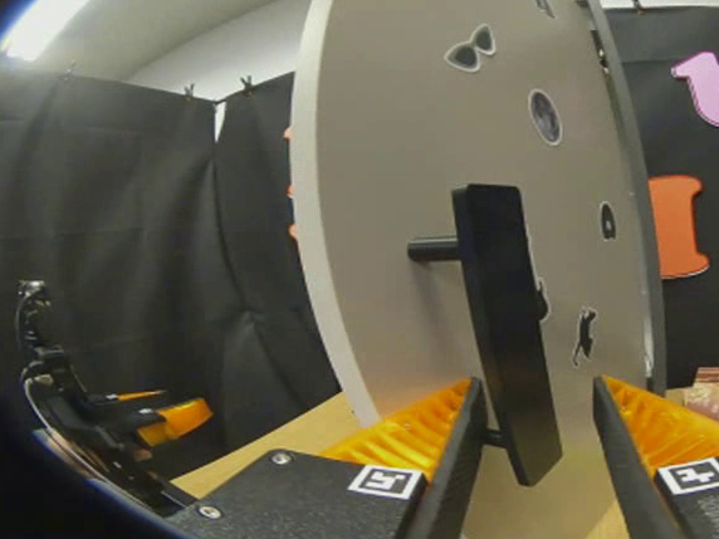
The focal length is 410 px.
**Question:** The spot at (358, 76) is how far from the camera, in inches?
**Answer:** Roughly 5.6 in.

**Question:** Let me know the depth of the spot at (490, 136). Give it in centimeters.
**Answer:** About 19.5 cm.

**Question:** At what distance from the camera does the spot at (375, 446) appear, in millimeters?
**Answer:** The depth is 106 mm.

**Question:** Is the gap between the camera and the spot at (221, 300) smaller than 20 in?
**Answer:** no

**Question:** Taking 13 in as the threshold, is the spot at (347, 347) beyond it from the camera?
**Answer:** no

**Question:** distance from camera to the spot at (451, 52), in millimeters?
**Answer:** About 178 mm.

